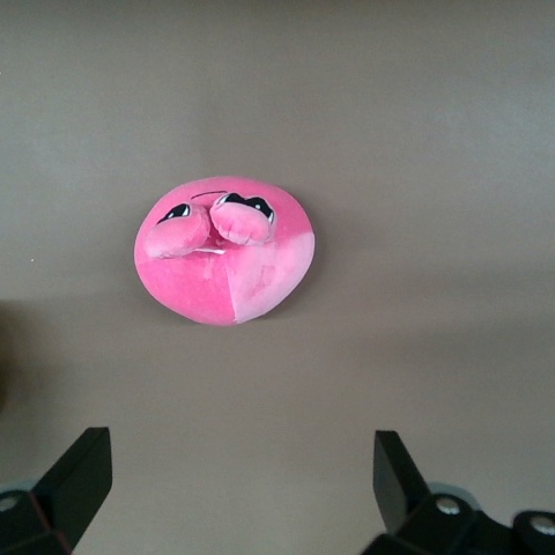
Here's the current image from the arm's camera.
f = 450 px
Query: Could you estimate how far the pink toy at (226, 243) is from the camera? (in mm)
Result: About 401 millimetres.
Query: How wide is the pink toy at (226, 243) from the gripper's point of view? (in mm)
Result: Maybe 164 millimetres.
